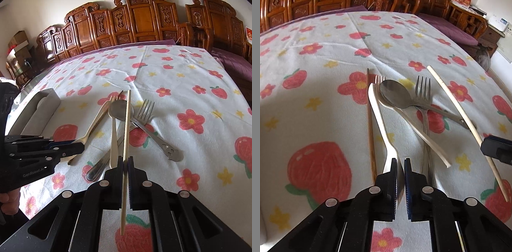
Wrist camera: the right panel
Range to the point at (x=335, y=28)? 0.323 m
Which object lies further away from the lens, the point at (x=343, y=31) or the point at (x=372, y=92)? The point at (x=343, y=31)
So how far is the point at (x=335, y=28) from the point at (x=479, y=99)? 0.427 m
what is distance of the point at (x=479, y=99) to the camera 0.240 m
